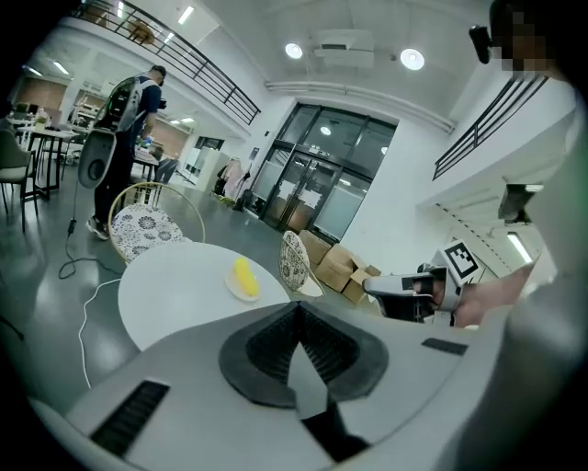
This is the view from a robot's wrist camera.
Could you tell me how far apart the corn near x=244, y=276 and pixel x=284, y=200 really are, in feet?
13.3 feet
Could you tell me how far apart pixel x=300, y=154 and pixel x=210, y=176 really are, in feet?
10.5 feet
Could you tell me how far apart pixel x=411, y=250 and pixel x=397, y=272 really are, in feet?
2.0 feet
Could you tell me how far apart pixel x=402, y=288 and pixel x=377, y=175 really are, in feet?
12.4 feet
